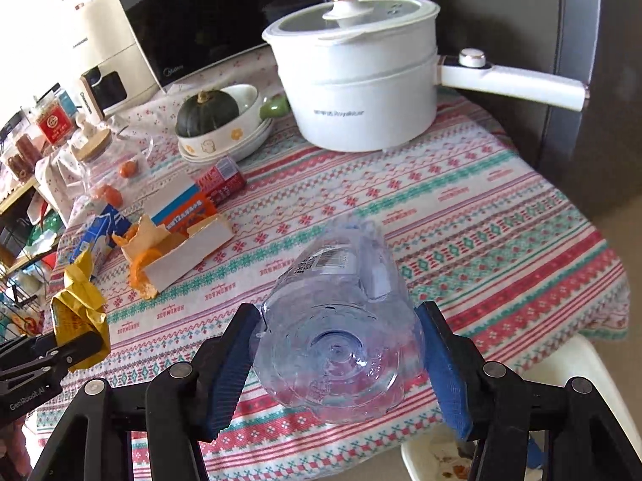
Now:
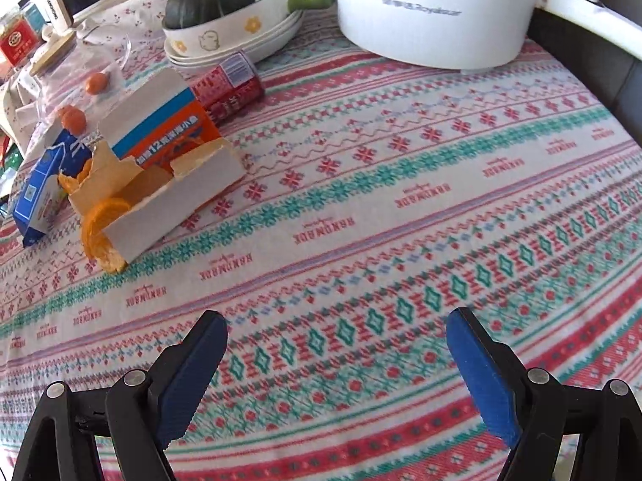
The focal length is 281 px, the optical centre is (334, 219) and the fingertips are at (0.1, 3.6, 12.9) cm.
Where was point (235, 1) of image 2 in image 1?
[224, 115]
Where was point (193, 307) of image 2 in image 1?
[200, 315]
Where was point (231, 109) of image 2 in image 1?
[224, 195]
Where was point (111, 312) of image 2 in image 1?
[146, 323]
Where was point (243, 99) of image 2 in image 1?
[231, 188]
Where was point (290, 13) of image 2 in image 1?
[262, 121]
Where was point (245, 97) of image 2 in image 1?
[232, 187]
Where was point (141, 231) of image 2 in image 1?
[169, 271]
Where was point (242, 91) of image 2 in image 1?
[231, 183]
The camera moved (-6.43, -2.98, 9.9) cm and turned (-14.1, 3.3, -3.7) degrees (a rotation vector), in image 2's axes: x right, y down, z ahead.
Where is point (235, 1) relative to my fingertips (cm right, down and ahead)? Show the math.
Match in image 1: (224, 115)
Lens distortion: too large to triangulate
Depth by eye: about 19.0 cm
Right of the camera: about -9.1 cm
Down from the camera: about -20.1 cm
From the fingertips = (right, down, depth) - fingertips = (-9.1, -20.1, 19.0) - (0.1, 3.6, 12.9) = (-9.2, -23.7, 6.1) cm
Between the fingers? no
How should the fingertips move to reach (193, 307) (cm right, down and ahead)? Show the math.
Match in image 1: (200, 315)
Lens distortion: too large to triangulate
Depth by eye: about 15.4 cm
Right of the camera: about -8.8 cm
Down from the camera: about 5.5 cm
From the fingertips = (right, down, depth) - fingertips = (-8.8, 5.5, 15.4) - (0.1, 3.6, 12.9) = (-8.9, 1.9, 2.5) cm
Between the fingers? no
